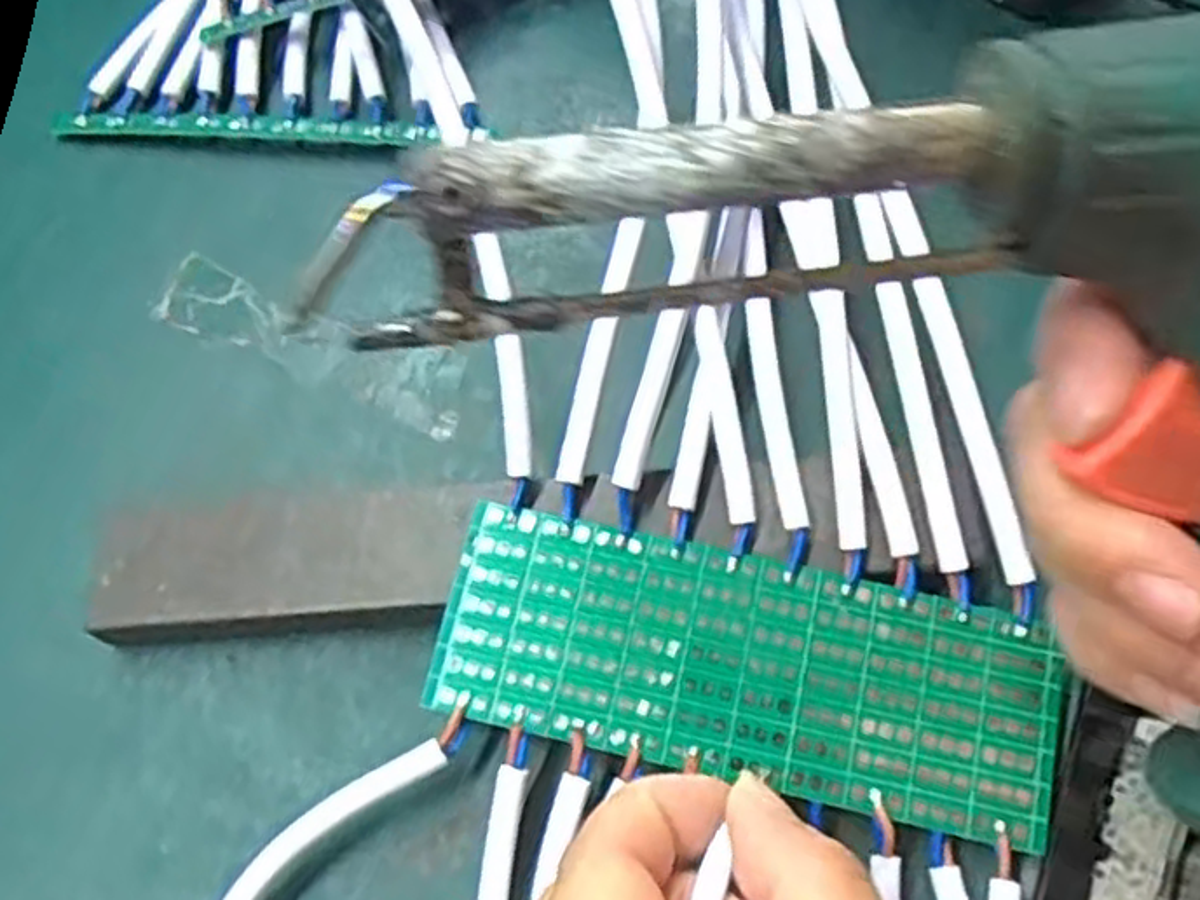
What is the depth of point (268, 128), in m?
0.307
